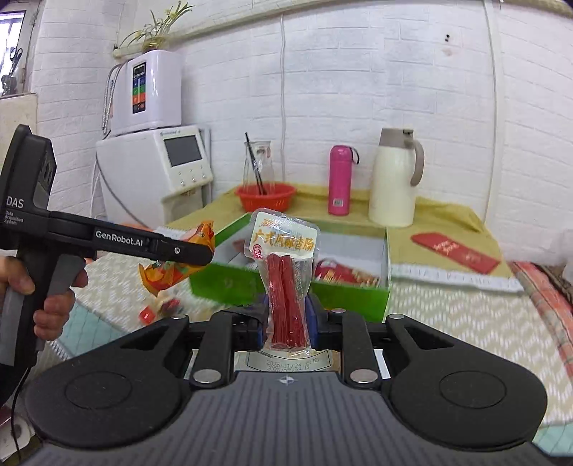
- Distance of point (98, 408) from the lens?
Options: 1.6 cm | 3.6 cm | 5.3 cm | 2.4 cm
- 3.6 cm
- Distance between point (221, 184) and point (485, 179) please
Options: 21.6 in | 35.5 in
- 35.5 in
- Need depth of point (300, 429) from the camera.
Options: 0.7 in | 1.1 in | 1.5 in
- 1.5 in
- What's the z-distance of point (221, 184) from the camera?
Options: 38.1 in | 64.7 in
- 38.1 in
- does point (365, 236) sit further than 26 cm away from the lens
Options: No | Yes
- Yes
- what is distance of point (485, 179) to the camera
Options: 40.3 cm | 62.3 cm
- 62.3 cm
